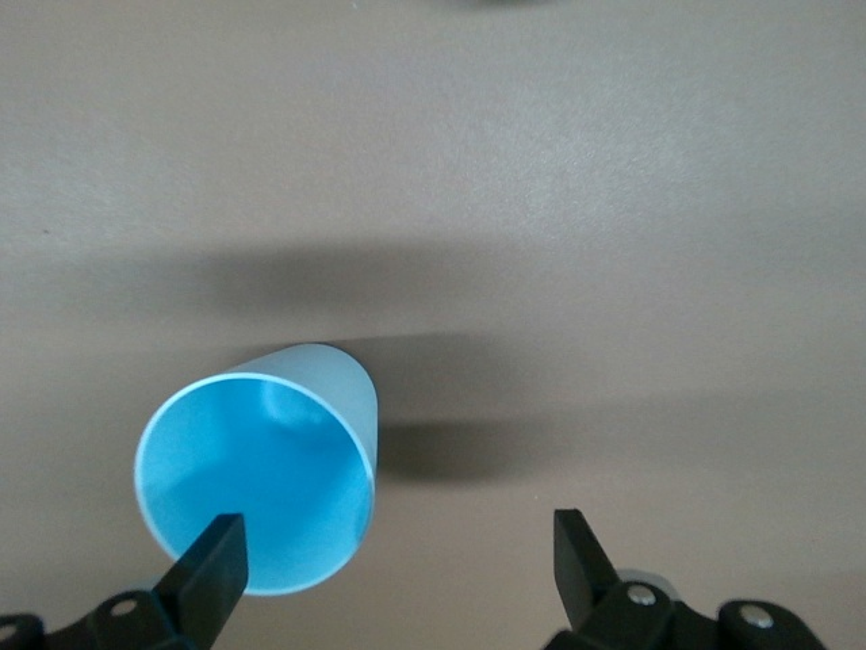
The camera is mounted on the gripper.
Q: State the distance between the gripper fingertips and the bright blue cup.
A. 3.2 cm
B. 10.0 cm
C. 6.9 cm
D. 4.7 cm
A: B
